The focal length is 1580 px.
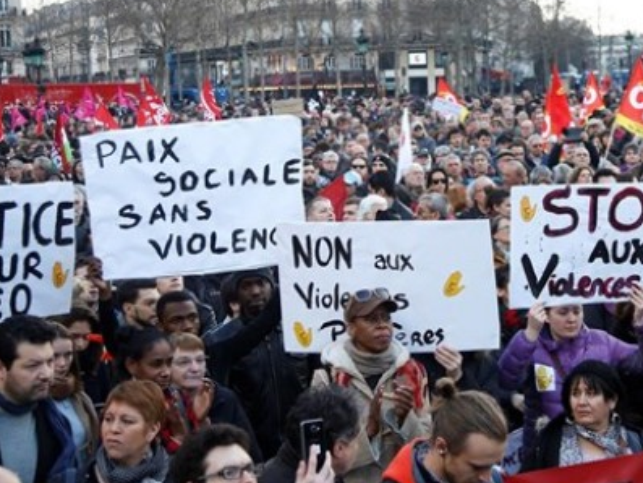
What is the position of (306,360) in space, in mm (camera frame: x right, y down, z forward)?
(-73, 602, 7996)

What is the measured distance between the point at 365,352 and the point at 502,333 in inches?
88.6

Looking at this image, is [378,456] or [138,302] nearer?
[378,456]

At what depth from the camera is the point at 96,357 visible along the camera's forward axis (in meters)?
7.77

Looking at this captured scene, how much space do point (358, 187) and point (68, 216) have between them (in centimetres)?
877

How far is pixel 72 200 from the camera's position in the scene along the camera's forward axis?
25.0 feet

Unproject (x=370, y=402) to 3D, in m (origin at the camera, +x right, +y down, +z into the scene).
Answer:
(0.19, 0.64, 6.30)

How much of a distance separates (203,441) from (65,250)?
2.91 meters

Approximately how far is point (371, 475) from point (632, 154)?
12.5 m

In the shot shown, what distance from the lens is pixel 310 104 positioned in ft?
144

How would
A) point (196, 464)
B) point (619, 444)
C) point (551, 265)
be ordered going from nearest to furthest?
point (196, 464), point (619, 444), point (551, 265)

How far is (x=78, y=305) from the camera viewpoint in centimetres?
854

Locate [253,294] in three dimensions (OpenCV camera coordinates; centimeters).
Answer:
(-36, 28, 841)

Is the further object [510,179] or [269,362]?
[510,179]

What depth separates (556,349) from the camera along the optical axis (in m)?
7.21

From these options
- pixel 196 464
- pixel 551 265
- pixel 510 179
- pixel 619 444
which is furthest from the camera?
pixel 510 179

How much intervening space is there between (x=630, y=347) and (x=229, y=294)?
234 centimetres

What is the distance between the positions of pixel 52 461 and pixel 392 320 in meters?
1.71

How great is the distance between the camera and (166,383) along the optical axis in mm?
6793

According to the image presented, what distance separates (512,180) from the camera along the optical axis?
1444 centimetres

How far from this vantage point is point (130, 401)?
559 cm

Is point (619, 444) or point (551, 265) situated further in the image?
point (551, 265)

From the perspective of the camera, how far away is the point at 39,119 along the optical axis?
35.7 m
